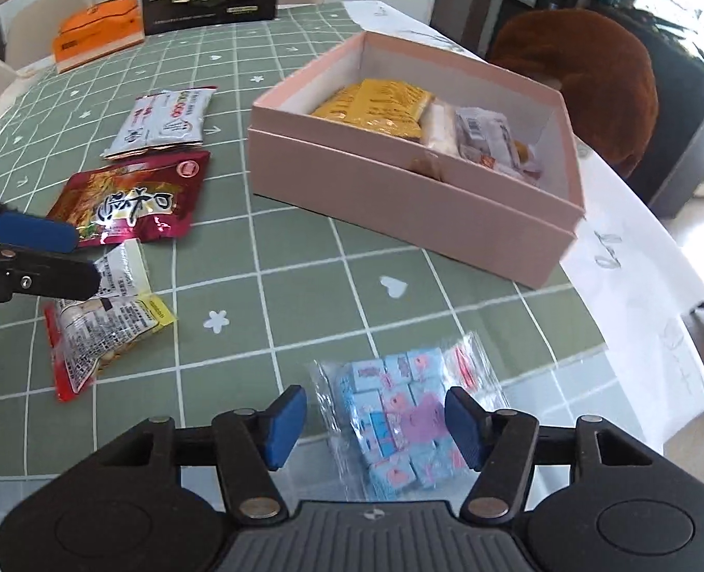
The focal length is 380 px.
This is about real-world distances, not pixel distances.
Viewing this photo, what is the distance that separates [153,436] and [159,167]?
239mm

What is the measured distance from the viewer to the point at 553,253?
199 mm

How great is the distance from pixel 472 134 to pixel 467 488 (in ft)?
0.853

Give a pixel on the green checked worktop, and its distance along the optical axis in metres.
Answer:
(292,290), 0.209 metres

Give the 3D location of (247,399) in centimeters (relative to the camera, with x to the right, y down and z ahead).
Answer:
(-5.0, 5.3, 17.1)

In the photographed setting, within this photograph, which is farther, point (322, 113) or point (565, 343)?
point (322, 113)

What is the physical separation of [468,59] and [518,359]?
26.9 cm

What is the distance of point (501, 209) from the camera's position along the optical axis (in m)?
0.192

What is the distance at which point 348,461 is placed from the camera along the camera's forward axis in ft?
0.519

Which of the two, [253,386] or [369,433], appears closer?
[369,433]

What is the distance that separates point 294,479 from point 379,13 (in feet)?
2.306

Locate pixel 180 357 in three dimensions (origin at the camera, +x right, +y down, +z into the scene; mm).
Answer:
(-87, 35, 179)

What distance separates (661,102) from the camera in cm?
123.9

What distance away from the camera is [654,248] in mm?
253

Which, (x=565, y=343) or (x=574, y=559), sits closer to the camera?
(x=574, y=559)

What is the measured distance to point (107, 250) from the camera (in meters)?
0.213

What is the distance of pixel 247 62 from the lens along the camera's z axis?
397mm

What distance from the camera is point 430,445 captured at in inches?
6.08
